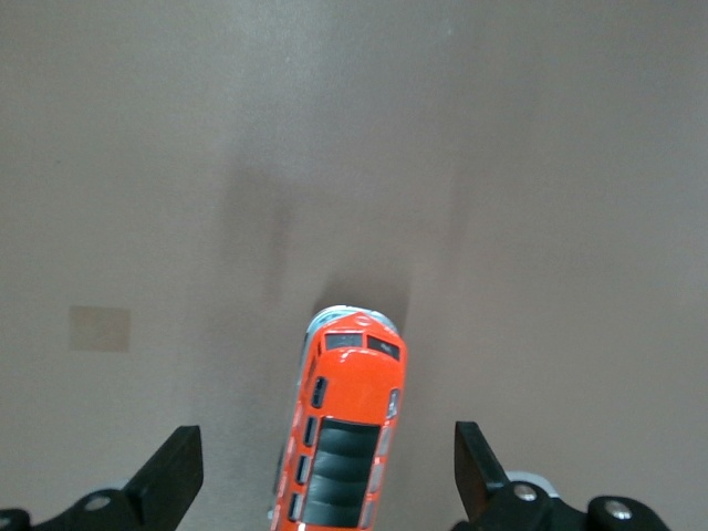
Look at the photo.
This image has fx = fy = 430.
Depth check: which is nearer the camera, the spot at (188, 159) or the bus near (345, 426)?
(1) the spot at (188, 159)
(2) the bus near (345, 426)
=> (2) the bus near (345, 426)
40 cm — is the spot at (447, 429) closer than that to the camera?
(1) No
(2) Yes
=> (2) Yes
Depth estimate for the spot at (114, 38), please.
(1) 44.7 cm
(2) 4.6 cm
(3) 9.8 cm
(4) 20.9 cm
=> (4) 20.9 cm
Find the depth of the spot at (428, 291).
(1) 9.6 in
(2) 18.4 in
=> (1) 9.6 in
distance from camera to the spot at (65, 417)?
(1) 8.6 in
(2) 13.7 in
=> (1) 8.6 in
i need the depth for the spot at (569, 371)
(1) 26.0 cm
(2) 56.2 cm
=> (1) 26.0 cm
